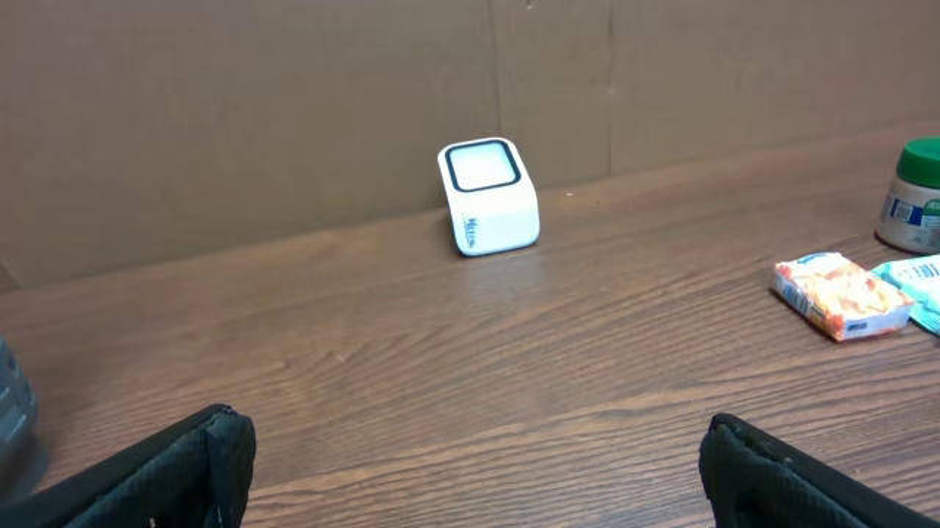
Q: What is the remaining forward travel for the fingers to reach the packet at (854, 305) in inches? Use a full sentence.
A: For the fingertips to be even with the packet at (854, 305), the arm must advance 8.3 inches.
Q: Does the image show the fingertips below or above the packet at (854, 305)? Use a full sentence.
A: In the image, the fingertips are below the packet at (854, 305).
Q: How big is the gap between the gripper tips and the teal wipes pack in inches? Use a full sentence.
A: Measured at the fingertips, my distance to the teal wipes pack is 16.4 inches.
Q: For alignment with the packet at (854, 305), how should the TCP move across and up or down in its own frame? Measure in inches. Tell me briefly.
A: Move the gripper 10.5 inches right and 3.9 inches down.
